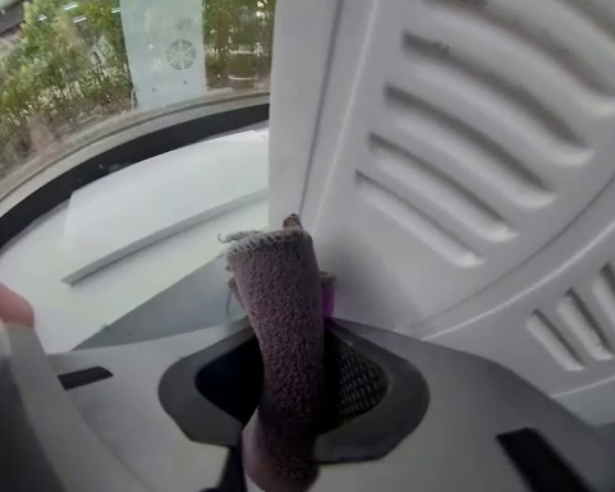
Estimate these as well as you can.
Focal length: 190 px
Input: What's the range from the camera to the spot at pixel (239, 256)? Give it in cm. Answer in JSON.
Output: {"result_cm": 7.5}
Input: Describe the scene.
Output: A rolled or folded greyish-mauve fabric item stands upright near a dark opening in the grey gripper. Behind it are white molded panels with slotted grooves. At the upper left, a curved window looks out onto green plants.
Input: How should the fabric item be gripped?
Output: Pinch it firmly; it's soft.
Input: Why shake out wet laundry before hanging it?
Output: To reduce wrinkles.
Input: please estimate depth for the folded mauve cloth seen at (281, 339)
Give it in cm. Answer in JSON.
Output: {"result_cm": 7.8}
